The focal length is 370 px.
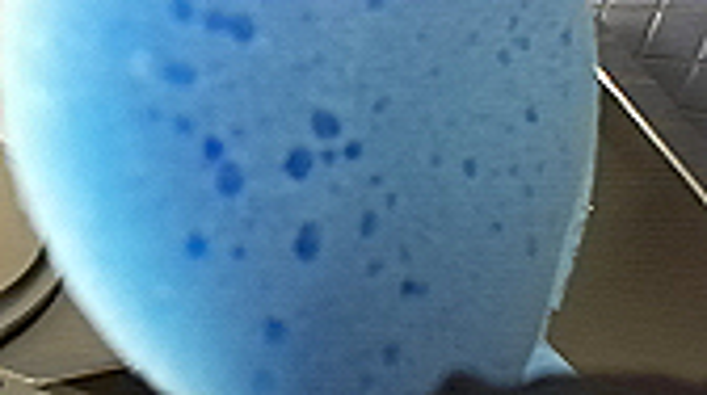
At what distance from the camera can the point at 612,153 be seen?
230 mm

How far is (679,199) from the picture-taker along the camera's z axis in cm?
22.0

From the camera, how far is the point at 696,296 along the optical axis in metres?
0.225

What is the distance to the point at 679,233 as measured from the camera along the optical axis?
222 mm

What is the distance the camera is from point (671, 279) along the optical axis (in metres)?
0.229

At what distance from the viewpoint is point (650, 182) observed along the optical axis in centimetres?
22.5

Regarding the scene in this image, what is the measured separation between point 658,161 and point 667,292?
0.273ft

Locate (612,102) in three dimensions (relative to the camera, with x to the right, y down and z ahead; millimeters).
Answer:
(169, -62, 230)

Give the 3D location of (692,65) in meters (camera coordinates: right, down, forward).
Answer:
(0.392, -0.153, 0.410)

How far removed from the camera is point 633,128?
227 millimetres

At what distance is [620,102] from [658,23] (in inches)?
11.71

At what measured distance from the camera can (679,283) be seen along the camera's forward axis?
0.746ft

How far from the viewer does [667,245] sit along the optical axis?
22.6 cm

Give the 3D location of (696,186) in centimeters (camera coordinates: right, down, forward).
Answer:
(21.1, -0.8, 21.7)
